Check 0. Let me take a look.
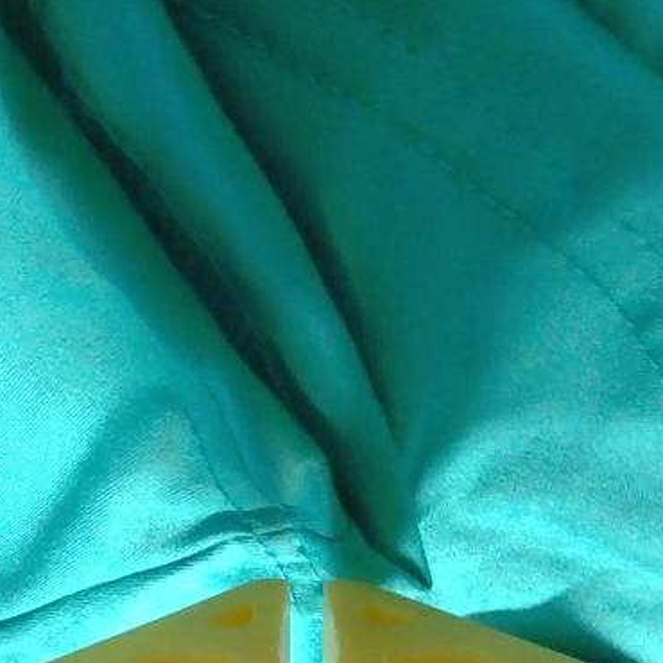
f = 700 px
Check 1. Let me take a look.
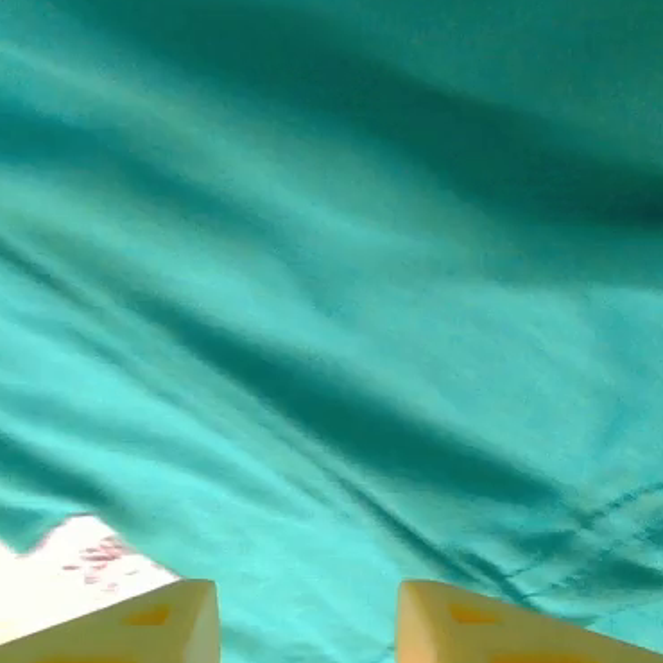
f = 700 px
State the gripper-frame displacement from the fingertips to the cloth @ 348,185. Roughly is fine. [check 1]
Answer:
right 1 centimetre, up 5 centimetres and forward 5 centimetres
